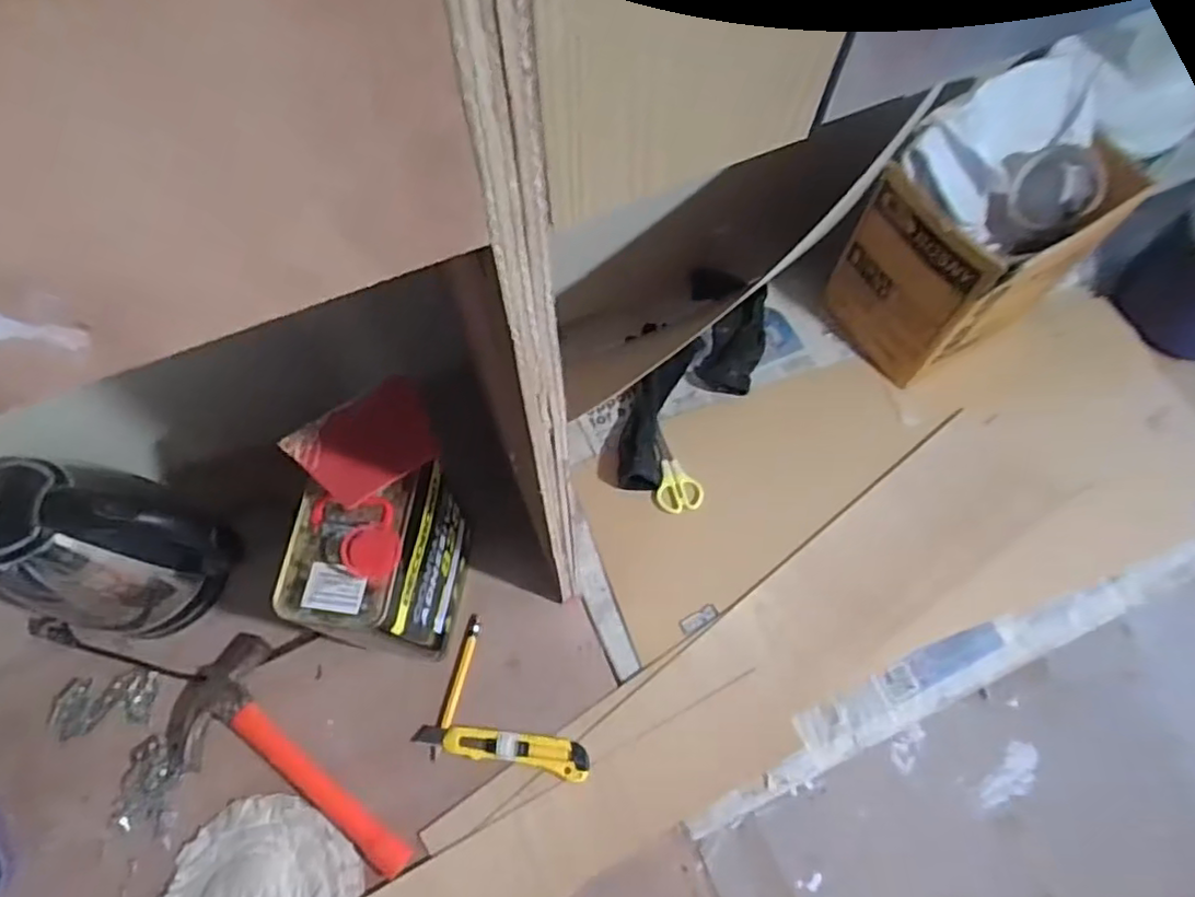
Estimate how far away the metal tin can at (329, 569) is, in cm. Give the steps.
Opposite edges: (278, 570), (466, 570)
Actual span across the view ≈ 17.5 cm
Span in the image = 466 − 278 = 188 px
Focal length ≈ 690 px
Distance from the camera = focal length × actual span ÷ span in the image = 690 × 17.5 ÷ 188 = 64.2 cm
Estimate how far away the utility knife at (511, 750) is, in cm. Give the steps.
Opposite edges: (421, 726), (590, 764)
Actual span across the view ≈ 17.3 cm
Span in the image = √((590 − 421)² + (764 − 726)²) = 173 px
Distance from the camera = focal length × actual span ÷ span in the image = 690 × 17.3 ÷ 173 = 69.0 cm
